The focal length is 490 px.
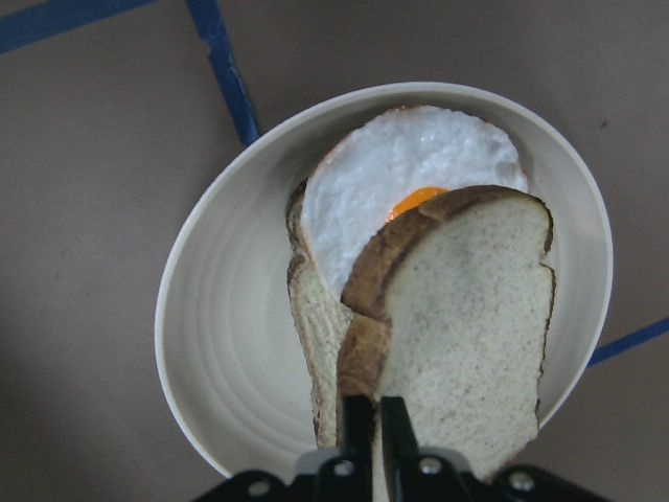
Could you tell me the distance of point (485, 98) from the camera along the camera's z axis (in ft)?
0.576

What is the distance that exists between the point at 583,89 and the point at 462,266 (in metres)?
0.113

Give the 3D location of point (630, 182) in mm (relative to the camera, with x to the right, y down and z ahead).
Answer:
(143, -33, 236)

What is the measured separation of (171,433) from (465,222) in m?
0.169

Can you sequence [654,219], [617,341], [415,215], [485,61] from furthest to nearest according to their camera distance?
1. [617,341]
2. [654,219]
3. [485,61]
4. [415,215]

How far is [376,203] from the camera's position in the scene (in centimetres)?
17.9

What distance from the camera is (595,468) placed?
307mm

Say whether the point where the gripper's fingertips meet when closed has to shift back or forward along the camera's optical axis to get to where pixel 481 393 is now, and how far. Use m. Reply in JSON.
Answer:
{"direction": "forward", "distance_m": 0.028}

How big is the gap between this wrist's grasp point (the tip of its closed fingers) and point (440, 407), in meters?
0.032

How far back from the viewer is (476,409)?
0.190m

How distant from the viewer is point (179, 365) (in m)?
0.194

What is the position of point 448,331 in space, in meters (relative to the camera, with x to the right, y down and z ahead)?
(0.039, 0.028, 0.168)

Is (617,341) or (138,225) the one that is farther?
(617,341)

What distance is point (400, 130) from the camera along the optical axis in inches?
6.92

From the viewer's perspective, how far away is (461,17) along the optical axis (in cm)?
19.0

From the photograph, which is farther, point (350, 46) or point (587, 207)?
point (587, 207)

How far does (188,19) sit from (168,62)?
16 millimetres

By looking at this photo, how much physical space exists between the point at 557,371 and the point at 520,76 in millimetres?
141

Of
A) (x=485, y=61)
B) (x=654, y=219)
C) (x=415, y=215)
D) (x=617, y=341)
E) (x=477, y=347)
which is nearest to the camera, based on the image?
(x=415, y=215)

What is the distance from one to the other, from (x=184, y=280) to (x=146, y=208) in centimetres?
3.2

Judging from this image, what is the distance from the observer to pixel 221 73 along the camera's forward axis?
0.583 ft

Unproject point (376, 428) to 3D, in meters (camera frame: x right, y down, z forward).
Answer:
(0.012, 0.054, 0.147)

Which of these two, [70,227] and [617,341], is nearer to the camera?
[70,227]

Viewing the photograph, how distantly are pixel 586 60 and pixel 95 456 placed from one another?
282 mm

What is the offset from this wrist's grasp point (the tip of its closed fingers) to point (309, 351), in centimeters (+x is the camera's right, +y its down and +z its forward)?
(-2.3, -1.6, 4.2)

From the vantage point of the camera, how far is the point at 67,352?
0.665ft

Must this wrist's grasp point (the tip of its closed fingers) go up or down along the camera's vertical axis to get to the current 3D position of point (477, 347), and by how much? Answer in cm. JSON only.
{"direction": "up", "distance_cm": 2.2}
